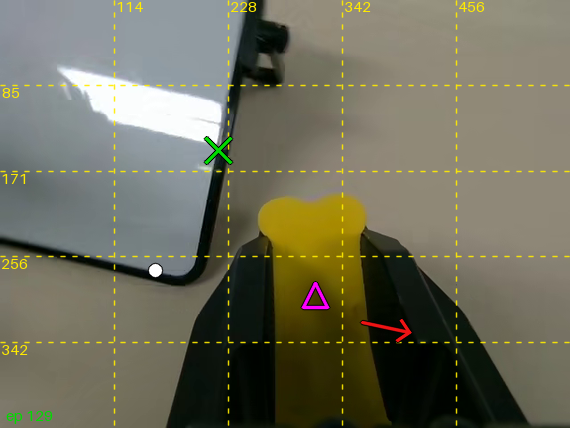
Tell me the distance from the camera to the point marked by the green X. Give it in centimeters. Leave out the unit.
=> 13.2
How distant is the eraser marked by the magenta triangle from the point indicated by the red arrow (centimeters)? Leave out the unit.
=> 3.2
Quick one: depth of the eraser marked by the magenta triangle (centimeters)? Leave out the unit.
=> 9.1
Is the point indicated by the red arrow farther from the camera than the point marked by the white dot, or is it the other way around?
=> point marked by the white dot
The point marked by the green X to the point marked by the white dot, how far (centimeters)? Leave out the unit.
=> 5.1
